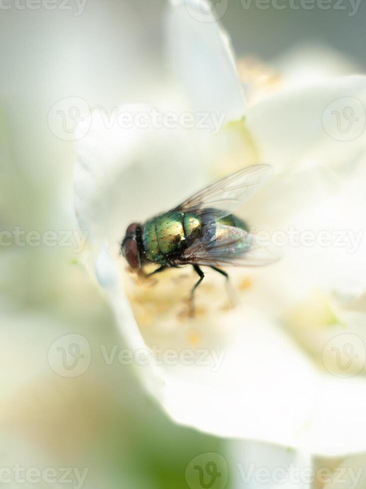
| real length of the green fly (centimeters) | 1.2 |
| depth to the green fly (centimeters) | 7.0 |
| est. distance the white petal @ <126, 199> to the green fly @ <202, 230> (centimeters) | 0.6 |
